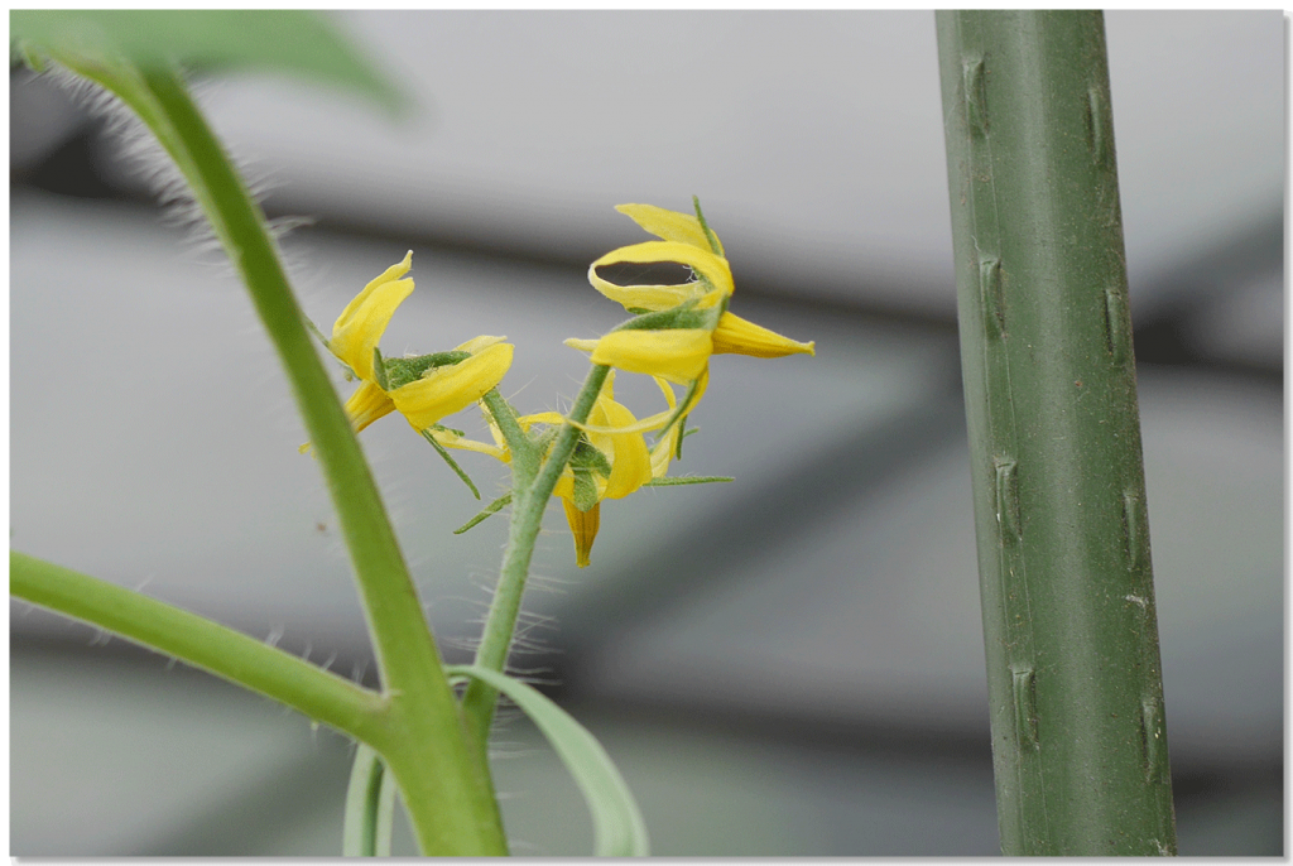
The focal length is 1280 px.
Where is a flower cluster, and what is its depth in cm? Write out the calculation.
Pixel: (663, 345)
Endpoints: (581, 564), (700, 208)
Size in pixels = √((700 - 581)² + (564 - 208)²) = 375 px
Real size ≈ 2.9 cm
Depth = focal length × real size / size in pixels = 1280 × 2.9 / 375 = 9.9 cm
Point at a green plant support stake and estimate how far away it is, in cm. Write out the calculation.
Pixel: (1054, 436)
Endpoints: (1015, 9), (1092, 850)
Size in pixels = √((1092 - 1015)² + (850 - 9)²) = 845 px
Real size ≈ 8.8 cm
Depth = focal length × real size / size in pixels = 1280 × 8.8 / 845 = 13.3 cm
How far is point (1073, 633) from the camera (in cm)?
13.1
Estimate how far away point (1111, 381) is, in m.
0.133
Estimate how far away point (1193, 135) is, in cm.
19.4
